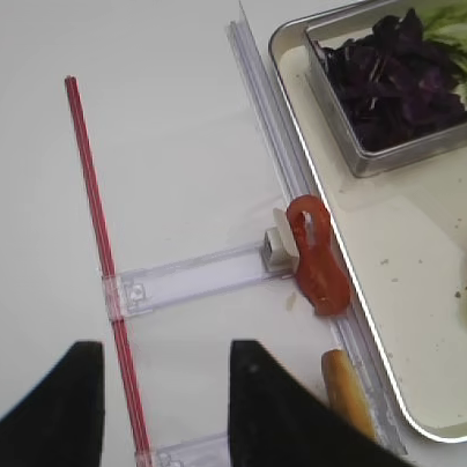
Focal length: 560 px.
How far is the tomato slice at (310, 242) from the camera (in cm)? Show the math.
Real size ≈ 9.0 cm
Opposite edges: (298, 198), (332, 315)
Size in the image = √((332 - 298)² + (315 - 198)²) = 122 px
Depth = focal length × real size / size in the image = 560 × 9.0 / 122 = 41.3 cm
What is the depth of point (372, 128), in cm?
45.6
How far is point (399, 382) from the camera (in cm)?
41.2
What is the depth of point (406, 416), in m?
0.383
